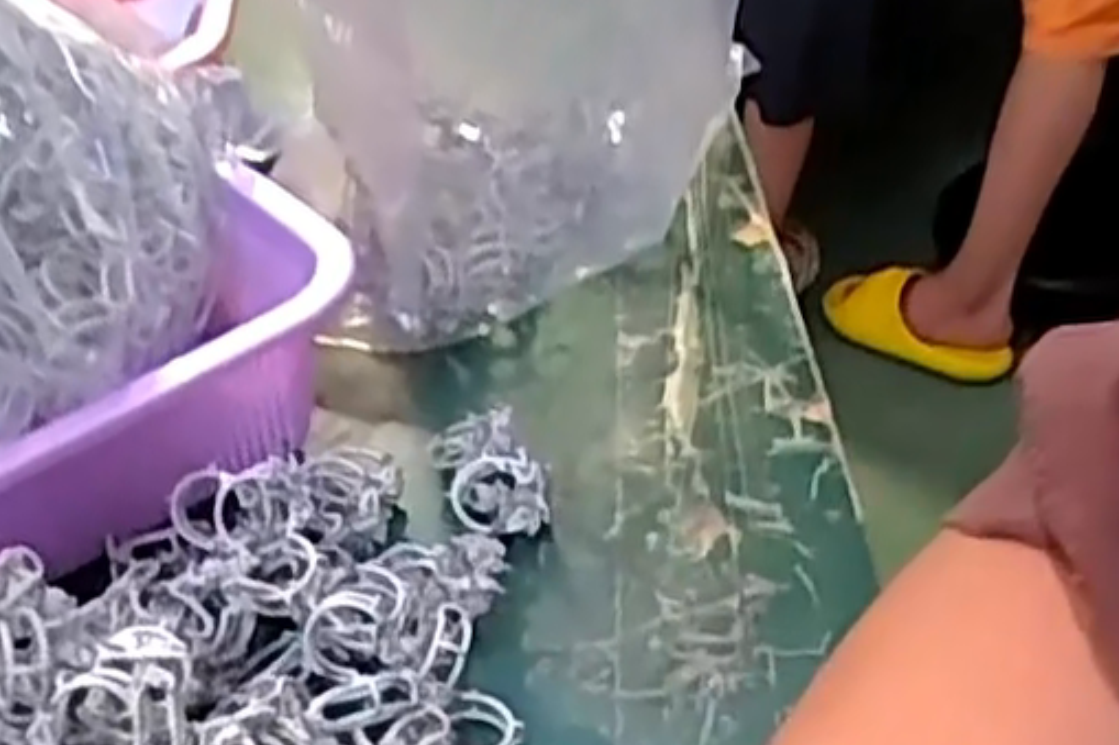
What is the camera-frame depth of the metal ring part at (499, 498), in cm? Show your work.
Edge pixels: (447, 492), (545, 492)
Physical size across the view ≈ 3.1 cm
Size in pixels = 545 - 447 = 98 px
Focal length ≈ 1410 px
Distance from the camera = focal length * physical size / size in pixels = 1410 * 3.1 / 98 = 44.6 cm
